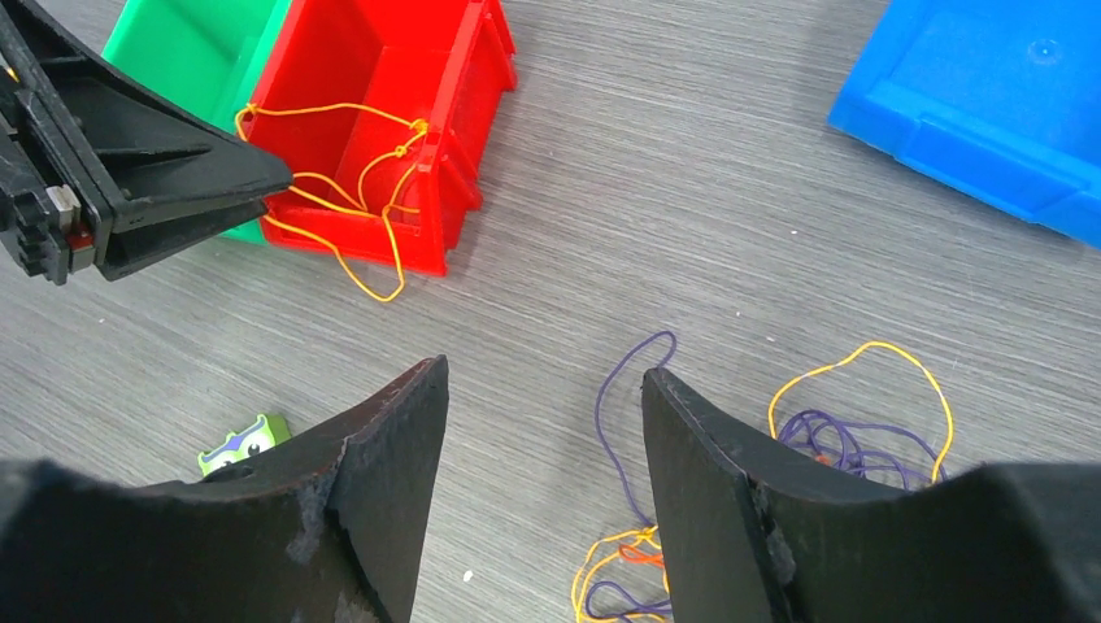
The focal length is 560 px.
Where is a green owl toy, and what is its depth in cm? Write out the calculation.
Pixel: (246, 441)
Edges: (199, 464), (284, 421)
Size in pixels = sqrt((284 - 199)^2 + (464 - 421)^2) = 95 px
Actual size ≈ 5.3 cm
Depth = focal length * actual size / size in pixels = 560 * 5.3 / 95 = 31.2 cm
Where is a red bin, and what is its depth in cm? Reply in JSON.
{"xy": [410, 57], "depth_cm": 39.7}
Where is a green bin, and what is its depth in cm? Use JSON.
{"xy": [188, 46], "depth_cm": 38.6}
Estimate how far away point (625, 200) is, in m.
0.342
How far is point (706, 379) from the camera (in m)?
0.304
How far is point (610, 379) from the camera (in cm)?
31.3
